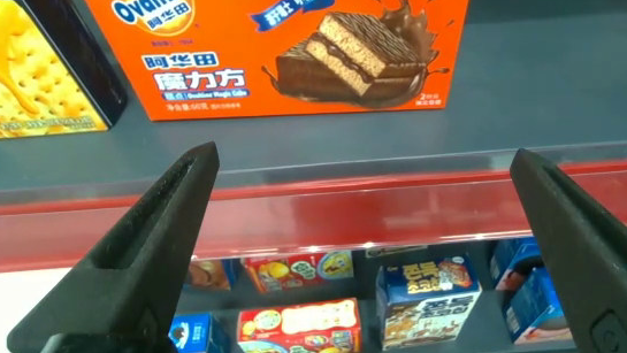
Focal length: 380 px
**Question:** the depth at the orange box at 300,38? I need it in centimeters.
**Answer:** 17.8

**Question:** dist the orange box at 300,38 to pixel 547,66? I need it in centimeters.
**Answer:** 15.0

**Question:** What depth would a depth sensor at the camera report for pixel 585,166? I need it in centimeters.
**Answer:** 17.5

**Question:** Need to know the nearer one: pixel 547,66 or pixel 566,192.
**Answer:** pixel 566,192

**Question:** Judging from the image, how far is pixel 315,155 from pixel 69,10? I need it in centimeters.
**Answer:** 14.0

**Question:** In terms of depth, which comes first from the camera: pixel 50,315 or pixel 69,10?
**Answer:** pixel 50,315

**Question:** Need depth of pixel 195,54 from the camera. I need it in centimeters.
**Answer:** 18.6

**Question:** For the log: distance between pixel 566,192 and pixel 585,166? I need it in centimeters.
**Answer:** 9.9

